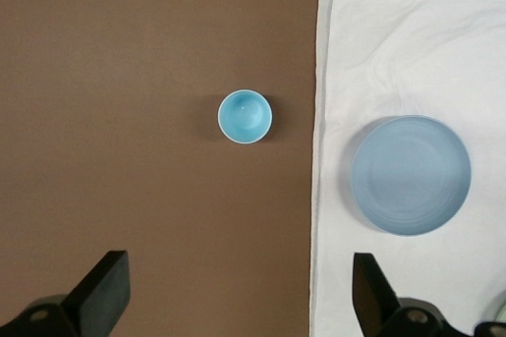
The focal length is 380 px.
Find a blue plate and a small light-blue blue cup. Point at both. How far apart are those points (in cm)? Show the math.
Blue plate: pixel (411, 173), depth: about 62.7 cm
Small light-blue blue cup: pixel (245, 112), depth: about 62.2 cm
Difference in the image plane: about 29.1 cm
Depth difference = 62.7 - 62.2 = 0.5 cm
Total distance = sqrt(difference in the image plane^2 + depth difference^2) = sqrt(29.1^2 + 0.5^2) = 29.1 cm
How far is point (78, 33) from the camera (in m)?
0.609
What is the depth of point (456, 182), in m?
0.624
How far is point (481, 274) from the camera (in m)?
0.651
